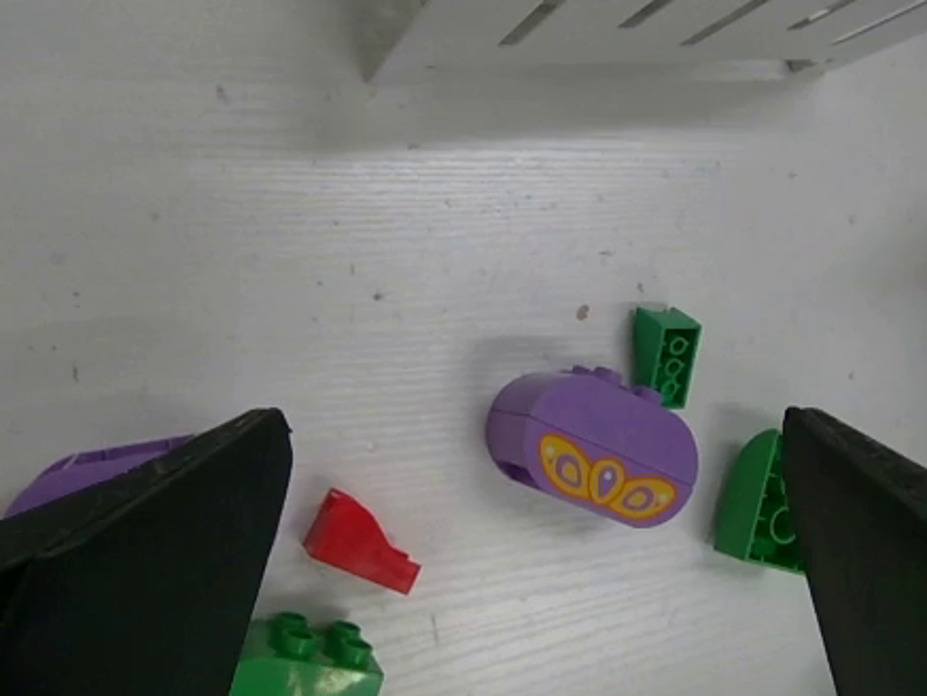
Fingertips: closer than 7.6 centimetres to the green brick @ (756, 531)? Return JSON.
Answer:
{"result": false}
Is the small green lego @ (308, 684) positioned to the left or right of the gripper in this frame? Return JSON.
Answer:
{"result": "left"}
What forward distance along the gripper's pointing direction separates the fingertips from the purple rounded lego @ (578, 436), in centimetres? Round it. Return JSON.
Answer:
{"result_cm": 5}
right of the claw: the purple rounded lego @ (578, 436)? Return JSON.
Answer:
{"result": true}
